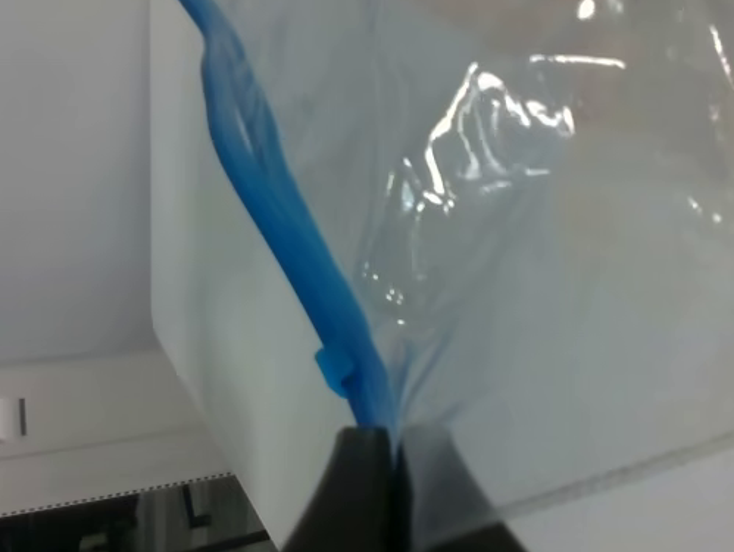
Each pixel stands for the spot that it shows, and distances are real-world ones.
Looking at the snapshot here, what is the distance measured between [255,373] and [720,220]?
373 mm

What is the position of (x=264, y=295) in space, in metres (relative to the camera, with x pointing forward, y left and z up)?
(0.551, 0.064, -0.012)

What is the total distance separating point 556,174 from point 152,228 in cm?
57.2

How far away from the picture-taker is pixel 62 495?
4.806 feet

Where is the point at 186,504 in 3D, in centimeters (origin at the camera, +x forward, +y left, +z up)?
(282.6, 57.3, -72.1)

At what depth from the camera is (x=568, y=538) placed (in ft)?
0.954

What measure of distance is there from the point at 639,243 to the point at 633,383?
0.042m

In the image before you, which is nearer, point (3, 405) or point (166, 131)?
point (166, 131)

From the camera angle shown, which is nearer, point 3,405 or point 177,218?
point 177,218

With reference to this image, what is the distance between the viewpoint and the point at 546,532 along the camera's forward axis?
11.74 inches

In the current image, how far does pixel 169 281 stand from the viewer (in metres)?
0.753

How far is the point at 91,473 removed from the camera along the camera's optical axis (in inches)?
57.58

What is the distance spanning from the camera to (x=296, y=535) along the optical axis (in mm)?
89

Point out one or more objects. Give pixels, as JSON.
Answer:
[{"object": "blue strip", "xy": [268, 184]}]

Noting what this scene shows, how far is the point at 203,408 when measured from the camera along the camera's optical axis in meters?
0.680

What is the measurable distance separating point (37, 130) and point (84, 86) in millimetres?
58

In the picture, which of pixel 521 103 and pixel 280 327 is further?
pixel 280 327

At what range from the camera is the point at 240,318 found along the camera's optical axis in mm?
593
